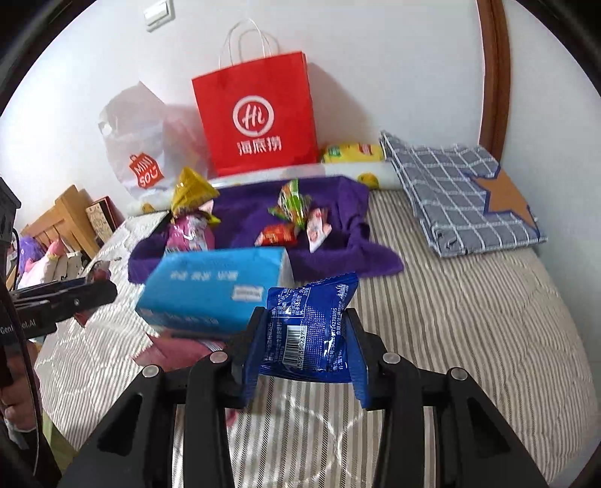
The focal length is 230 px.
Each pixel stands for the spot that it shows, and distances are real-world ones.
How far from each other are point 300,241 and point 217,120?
32.2cm

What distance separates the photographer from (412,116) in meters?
0.44

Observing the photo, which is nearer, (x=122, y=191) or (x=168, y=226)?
(x=168, y=226)

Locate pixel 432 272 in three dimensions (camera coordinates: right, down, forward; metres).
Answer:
(0.153, 0.020, 0.250)

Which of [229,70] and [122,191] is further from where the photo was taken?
[122,191]

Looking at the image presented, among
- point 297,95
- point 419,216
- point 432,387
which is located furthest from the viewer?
point 297,95

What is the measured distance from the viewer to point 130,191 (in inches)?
17.96

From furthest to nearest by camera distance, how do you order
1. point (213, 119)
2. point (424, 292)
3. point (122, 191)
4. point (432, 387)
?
point (122, 191) → point (213, 119) → point (424, 292) → point (432, 387)

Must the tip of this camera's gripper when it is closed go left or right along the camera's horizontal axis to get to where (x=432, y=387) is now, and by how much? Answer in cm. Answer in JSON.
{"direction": "right", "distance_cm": 4.2}

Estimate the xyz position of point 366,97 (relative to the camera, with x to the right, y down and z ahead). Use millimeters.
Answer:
(136, -358, 422)

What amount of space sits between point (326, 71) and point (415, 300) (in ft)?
1.58

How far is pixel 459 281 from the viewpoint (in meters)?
0.24

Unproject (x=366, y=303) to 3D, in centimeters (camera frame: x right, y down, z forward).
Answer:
(6.3, 5.0, 23.5)

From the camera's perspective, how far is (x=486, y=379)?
0.14 m

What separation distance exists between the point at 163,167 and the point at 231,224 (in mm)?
242

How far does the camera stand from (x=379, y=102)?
0.43m

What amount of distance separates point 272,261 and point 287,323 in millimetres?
110

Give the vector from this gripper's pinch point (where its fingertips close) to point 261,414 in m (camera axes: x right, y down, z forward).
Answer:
(-0.038, 0.096, 0.029)

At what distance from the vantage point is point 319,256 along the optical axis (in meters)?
0.24

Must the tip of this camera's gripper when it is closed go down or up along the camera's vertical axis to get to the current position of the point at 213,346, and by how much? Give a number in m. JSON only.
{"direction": "down", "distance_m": 0.035}

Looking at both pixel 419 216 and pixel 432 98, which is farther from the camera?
pixel 432 98

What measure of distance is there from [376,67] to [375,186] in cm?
29.0

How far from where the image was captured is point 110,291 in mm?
130

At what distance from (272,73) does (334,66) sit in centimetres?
16.0

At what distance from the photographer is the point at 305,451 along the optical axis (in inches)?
5.22

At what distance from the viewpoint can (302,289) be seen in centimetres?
11.9

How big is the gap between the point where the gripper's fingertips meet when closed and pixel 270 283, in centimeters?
7.1
